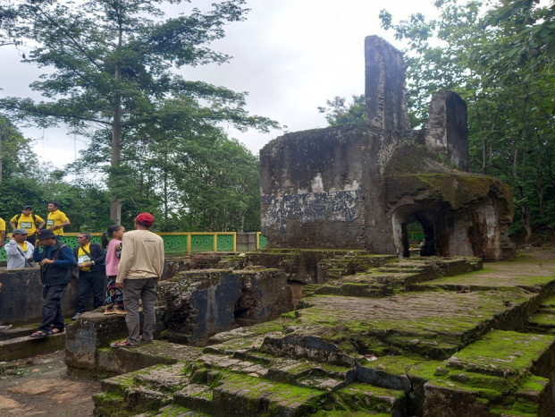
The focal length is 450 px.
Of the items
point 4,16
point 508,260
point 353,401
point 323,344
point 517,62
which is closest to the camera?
point 353,401

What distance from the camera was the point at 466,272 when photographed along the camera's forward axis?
776cm

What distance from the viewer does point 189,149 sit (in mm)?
17379

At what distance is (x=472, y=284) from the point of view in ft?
19.0

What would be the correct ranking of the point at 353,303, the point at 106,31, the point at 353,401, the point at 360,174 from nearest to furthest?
the point at 353,401 < the point at 353,303 < the point at 360,174 < the point at 106,31

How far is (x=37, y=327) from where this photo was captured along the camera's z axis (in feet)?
21.6

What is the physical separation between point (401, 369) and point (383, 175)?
6.69 meters

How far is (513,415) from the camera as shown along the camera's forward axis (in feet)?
7.61

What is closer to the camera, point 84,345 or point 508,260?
point 84,345

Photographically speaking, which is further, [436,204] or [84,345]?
[436,204]

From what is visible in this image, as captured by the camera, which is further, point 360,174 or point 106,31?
point 106,31

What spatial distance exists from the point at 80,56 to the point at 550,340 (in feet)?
60.8

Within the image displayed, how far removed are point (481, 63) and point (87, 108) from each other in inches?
586

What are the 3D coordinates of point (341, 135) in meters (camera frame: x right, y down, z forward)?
(1.28, -1.46, 9.09)

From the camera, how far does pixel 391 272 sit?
627 centimetres

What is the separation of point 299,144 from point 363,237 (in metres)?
2.43

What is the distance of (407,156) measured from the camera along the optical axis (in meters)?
10.1

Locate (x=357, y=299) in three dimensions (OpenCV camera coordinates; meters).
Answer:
(0.88, 0.99, 4.97)

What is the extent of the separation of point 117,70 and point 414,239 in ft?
44.8

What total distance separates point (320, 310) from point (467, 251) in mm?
7867

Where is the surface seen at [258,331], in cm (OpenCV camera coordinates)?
(-18, 118, 431)

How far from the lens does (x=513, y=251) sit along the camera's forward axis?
1110 cm

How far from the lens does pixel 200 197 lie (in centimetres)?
1848
